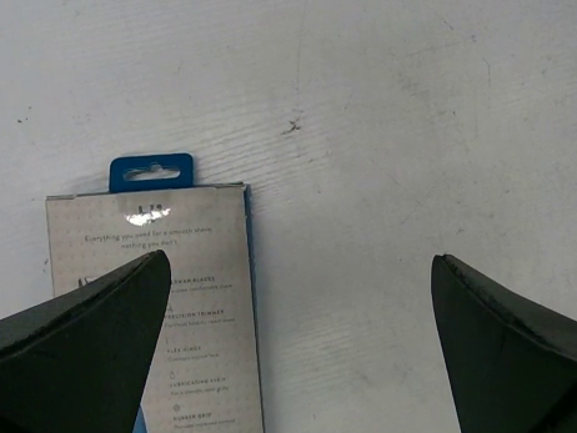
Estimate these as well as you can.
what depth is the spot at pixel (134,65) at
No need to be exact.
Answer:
Estimated at 0.32 m.
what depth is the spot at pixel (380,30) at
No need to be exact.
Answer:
Estimated at 0.32 m.
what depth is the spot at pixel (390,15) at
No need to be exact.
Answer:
Estimated at 0.32 m.
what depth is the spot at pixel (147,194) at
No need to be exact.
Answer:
Estimated at 0.28 m.
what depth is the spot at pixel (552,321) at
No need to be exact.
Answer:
Estimated at 0.09 m.
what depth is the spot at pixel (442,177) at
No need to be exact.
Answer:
Estimated at 0.33 m.
